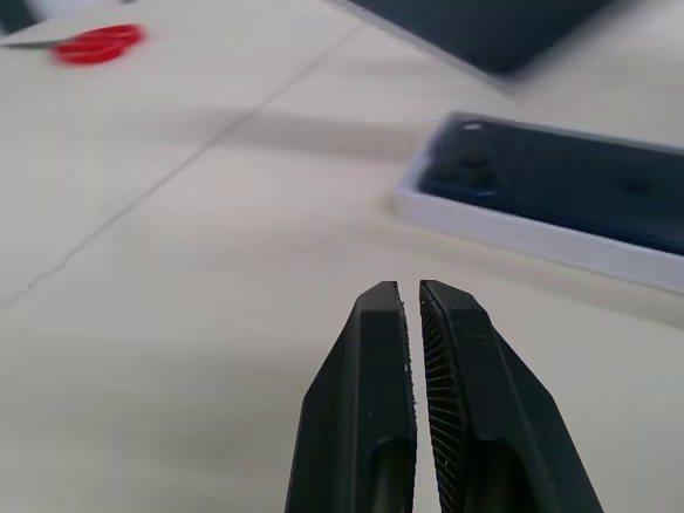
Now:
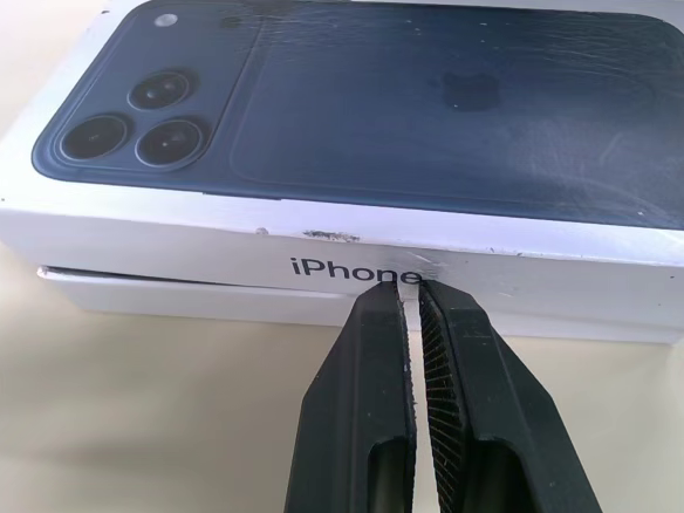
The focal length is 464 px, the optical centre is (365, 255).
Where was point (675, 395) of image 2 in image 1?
out of view
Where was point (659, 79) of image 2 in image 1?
out of view
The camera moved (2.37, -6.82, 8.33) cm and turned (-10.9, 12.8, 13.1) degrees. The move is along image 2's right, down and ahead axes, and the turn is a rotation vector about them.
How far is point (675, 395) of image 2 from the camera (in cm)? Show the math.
Same point in image 1: out of view, so can't triangulate
Estimated depth ≈ 13.0 cm
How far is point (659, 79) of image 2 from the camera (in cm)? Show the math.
Same point in image 1: out of view, so can't triangulate
Estimated depth ≈ 11.7 cm
